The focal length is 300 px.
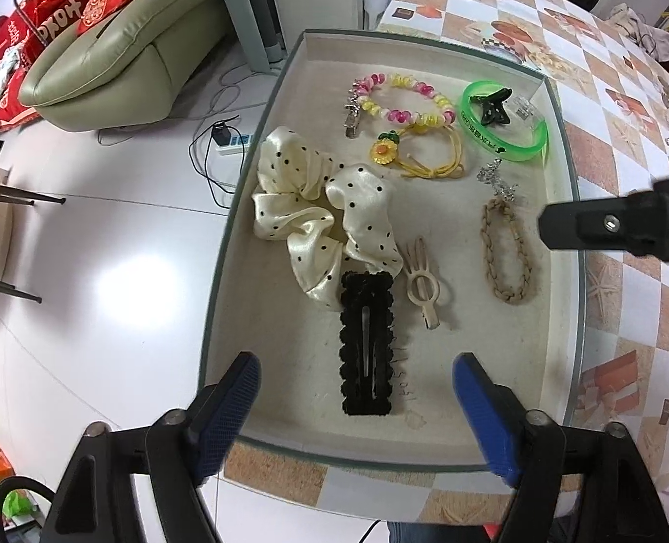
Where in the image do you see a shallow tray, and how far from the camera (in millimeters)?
[274, 102], 179 millimeters

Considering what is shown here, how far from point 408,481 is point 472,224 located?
0.168 metres

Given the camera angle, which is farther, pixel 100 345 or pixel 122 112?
pixel 100 345

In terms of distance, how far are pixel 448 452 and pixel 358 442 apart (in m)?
0.055

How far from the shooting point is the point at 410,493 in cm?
14.7

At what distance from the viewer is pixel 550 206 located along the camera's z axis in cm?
9.9

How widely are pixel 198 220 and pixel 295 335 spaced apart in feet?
2.543

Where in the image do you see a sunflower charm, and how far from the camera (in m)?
(384,152), 0.183 m

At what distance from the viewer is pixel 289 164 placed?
0.469 feet

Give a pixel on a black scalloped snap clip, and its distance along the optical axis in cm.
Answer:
[366,343], 16.1 cm

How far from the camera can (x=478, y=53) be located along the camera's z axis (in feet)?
0.586

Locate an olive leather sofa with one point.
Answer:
(122, 38)

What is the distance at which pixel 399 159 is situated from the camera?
0.185 metres

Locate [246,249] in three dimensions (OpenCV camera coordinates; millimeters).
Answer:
(-53, -13, 175)

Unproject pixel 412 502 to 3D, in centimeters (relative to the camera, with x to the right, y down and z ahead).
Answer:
(4.6, 14.6, 14.6)

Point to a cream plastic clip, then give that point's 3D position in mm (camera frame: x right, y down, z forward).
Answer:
(424, 284), at (52, 7, 170)

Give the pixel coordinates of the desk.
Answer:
(648, 284)

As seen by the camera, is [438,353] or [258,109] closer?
[438,353]

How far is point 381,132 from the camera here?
0.644 ft

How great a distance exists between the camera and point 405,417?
15.8 cm

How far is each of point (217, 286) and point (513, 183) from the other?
20.4 centimetres

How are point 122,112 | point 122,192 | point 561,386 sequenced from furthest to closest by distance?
point 122,192, point 122,112, point 561,386

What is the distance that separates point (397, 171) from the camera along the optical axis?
0.616 feet
